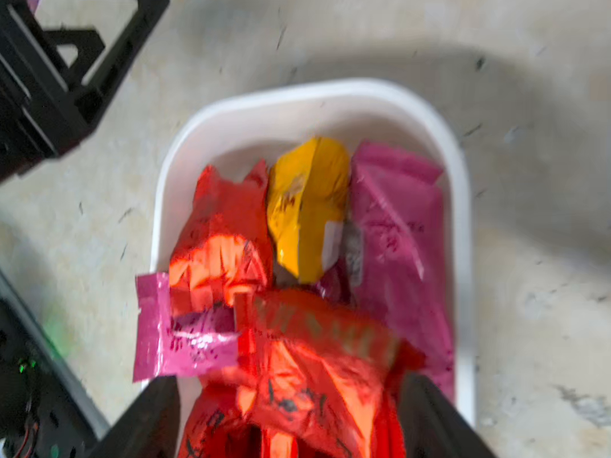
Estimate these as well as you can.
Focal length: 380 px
if the hand moves 10 centimeters straight ahead, does it still fall short of the pink tea bag at (190, 345)
Return a boolean. false
